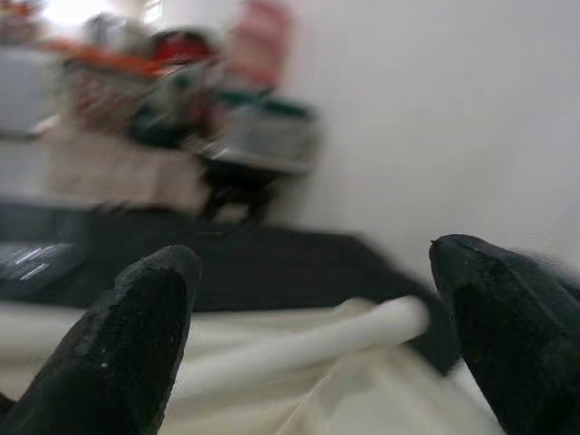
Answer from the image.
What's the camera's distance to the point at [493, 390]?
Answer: I'd say 73 mm.
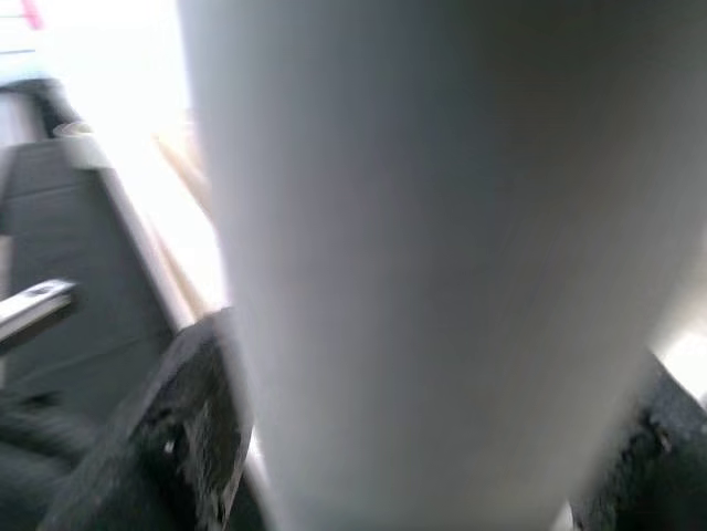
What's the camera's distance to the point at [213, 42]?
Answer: I'd say 49 mm.
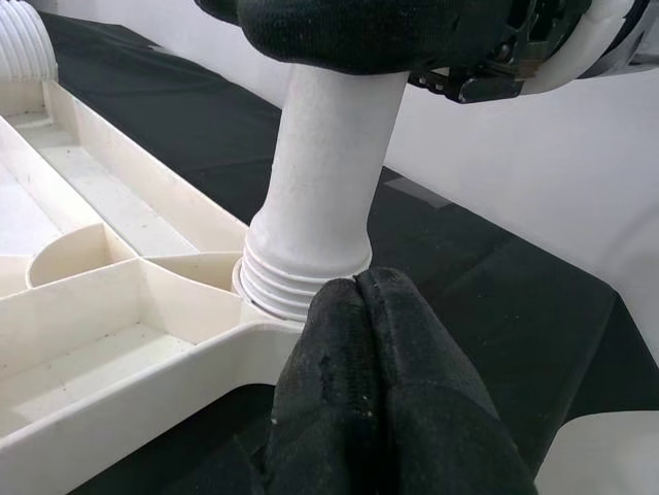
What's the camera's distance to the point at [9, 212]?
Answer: I'd say 218 mm.
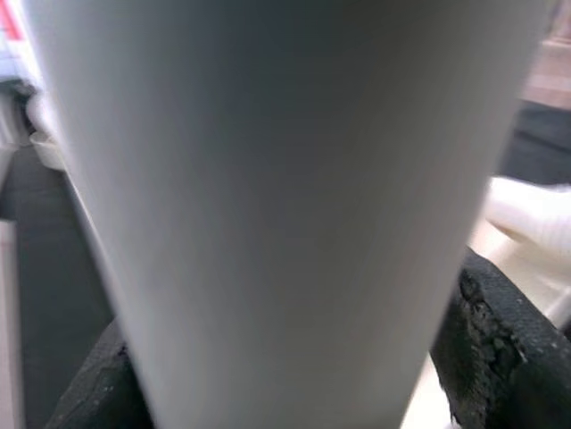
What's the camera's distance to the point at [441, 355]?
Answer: I'd say 70 mm.
